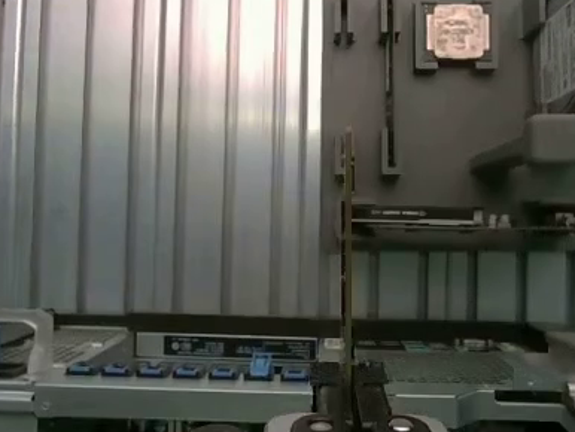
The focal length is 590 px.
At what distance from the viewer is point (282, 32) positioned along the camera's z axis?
483 mm

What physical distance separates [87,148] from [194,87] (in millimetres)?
102

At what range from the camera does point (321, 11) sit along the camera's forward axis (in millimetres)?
480

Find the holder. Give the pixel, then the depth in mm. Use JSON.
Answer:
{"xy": [429, 136], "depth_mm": 464}

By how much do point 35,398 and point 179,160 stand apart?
0.743 ft

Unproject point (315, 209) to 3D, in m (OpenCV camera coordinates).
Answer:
(0.023, -0.006, 0.478)

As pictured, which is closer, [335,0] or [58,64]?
[335,0]

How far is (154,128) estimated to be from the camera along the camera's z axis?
487mm

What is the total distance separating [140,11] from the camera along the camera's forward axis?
0.491 meters

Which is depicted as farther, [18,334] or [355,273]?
[355,273]

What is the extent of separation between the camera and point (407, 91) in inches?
18.37

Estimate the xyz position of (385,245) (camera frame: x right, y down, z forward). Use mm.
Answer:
(78, 23, 470)

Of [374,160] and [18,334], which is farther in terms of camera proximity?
[374,160]

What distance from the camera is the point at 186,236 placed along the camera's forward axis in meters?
0.483

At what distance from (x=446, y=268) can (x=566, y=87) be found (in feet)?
0.543

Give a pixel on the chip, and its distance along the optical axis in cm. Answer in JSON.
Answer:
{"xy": [456, 35], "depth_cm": 45.2}

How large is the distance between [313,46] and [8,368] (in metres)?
0.323

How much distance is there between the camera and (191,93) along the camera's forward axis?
0.486 metres

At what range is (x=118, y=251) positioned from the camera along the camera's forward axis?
48.7cm
